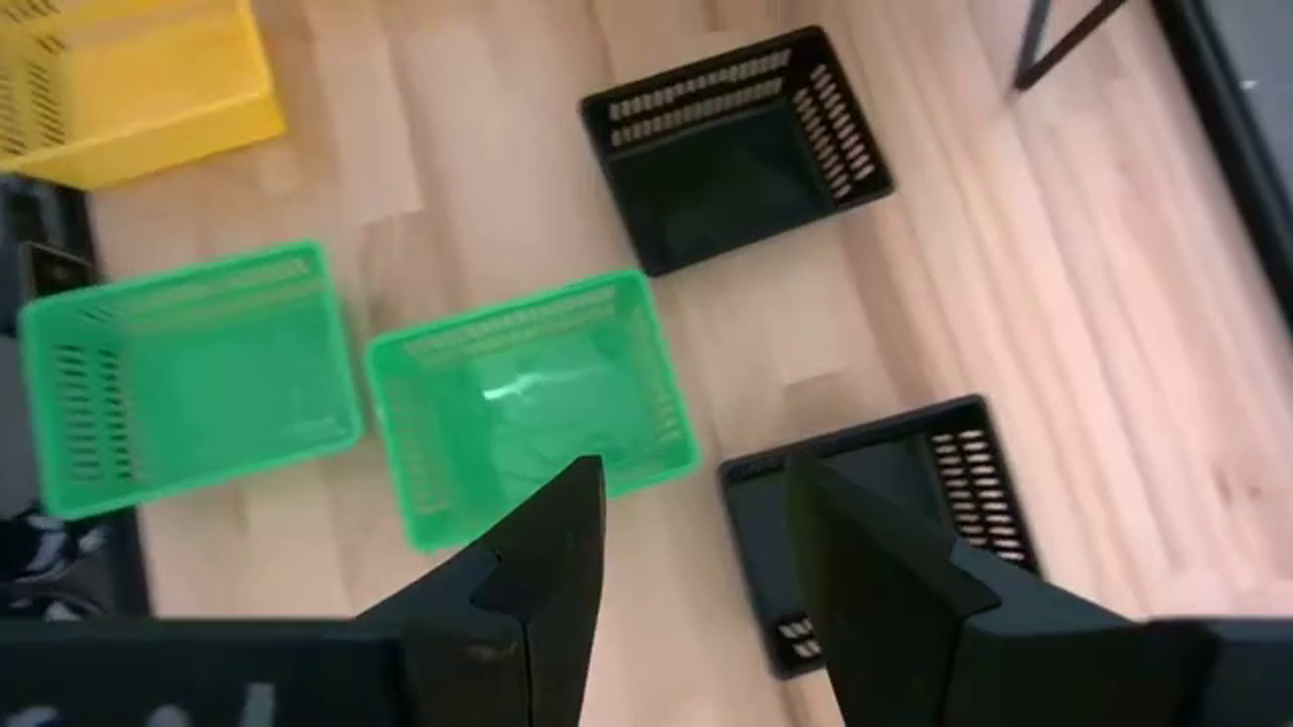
Query: Which vertical direction in the frame gets the green basket seen at (186, 362) over to the black basket seen at (734, 142)?
Result: up
Query: is the black basket seen at (734, 142) left or right of the green basket seen at (186, 362) in this picture?
Result: right
Query: Is the black basket seen at (734, 142) too wide for fingers limited to a 20 cm opening? Answer yes or no.
Result: no
